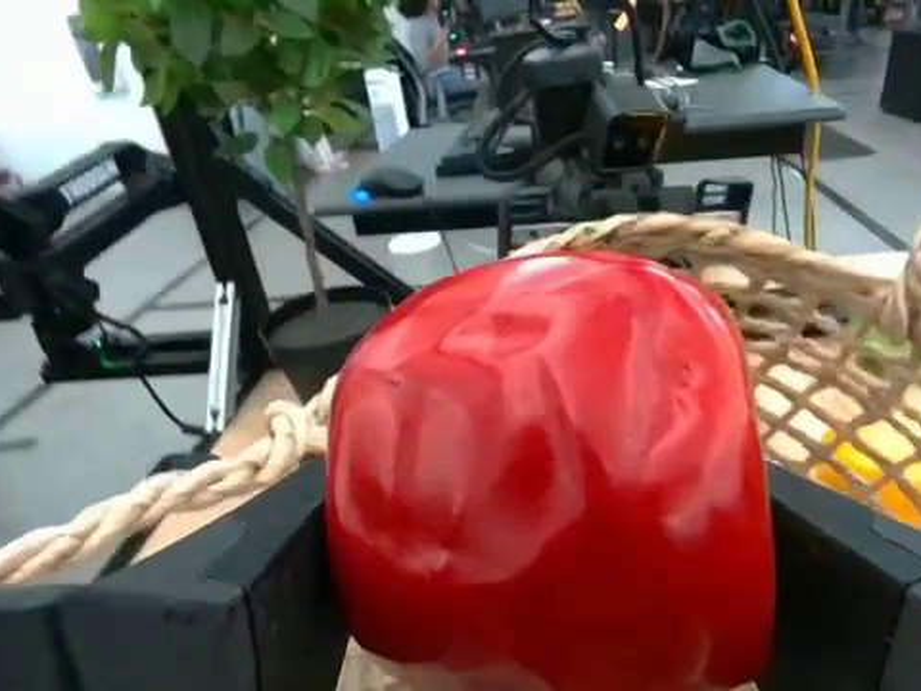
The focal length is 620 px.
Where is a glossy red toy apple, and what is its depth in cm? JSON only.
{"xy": [549, 496], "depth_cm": 6.7}
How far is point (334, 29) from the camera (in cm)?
40.6
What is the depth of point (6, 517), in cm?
188.3
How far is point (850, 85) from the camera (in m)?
4.954
